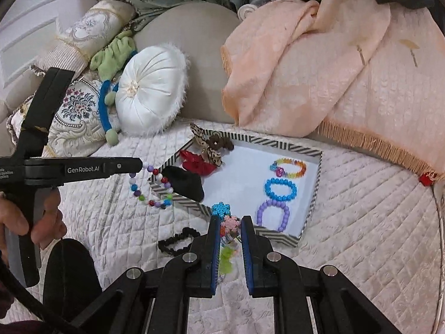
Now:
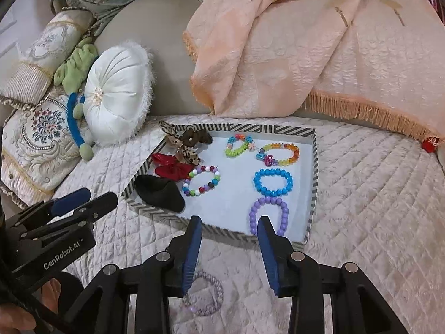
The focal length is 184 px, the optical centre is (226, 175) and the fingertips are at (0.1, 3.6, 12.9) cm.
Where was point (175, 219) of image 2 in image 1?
[194, 206]
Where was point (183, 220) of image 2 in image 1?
[202, 207]
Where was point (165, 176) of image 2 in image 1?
[190, 170]
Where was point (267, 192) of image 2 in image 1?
[274, 196]
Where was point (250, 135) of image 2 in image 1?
[267, 149]
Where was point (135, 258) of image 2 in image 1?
[152, 234]
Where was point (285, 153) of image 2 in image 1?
[294, 168]
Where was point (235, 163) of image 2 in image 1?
[251, 170]
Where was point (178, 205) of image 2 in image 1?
[198, 196]
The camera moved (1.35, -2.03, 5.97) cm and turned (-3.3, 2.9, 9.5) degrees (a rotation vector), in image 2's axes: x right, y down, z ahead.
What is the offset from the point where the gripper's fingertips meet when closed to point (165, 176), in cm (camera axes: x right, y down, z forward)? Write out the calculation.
Match in image 1: (190, 170)
Lens distortion: too large to triangulate
Estimated depth ≈ 31.6 cm
Right of the camera ≈ -11.0 cm
Down from the camera ≈ 0.2 cm
From the fingertips = (right, down, depth) - fingertips = (-11.0, 0.2, 31.6) - (0.1, 3.6, 12.9) = (-11.1, -3.4, 18.7) cm
Between the fingers? no
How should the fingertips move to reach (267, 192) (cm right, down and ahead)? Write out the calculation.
Match in image 1: (274, 196)
Lens distortion: small
With the camera's turn undone = (274, 196) rotated by (3.3, -2.9, -9.5) degrees = (266, 178)
Parallax in y = 178 - 192 = -14 px
Pixels from centre = 178 - 175 = 3 px
Depth = (focal length × move down - pixels from centre × move ahead) / parallax = (184 × (-2.03) - 3 × 5.97) / (-14) = (-373.52 - 17.91) / (-14) = -391.43 / (-14) = 28.0 cm
Right of the camera ≈ 6.4 cm
Down from the camera ≈ 2.6 cm
From the fingertips = (right, down, depth) - fingertips = (6.4, 2.6, 28.0) - (0.1, 3.6, 12.9) = (6.3, -1.0, 15.1) cm
Between the fingers? no
